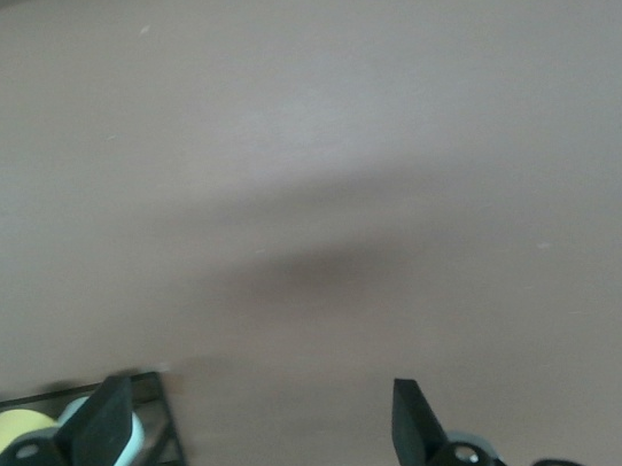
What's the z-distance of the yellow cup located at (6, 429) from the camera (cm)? 39.0 centimetres.
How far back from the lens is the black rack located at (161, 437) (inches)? 18.1 inches.
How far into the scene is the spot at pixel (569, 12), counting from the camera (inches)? 16.4 inches.
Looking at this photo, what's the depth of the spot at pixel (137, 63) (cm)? 42.9 centimetres.
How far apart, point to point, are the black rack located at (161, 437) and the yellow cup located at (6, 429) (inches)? 5.6 inches.
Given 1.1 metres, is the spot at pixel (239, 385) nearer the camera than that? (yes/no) Yes.
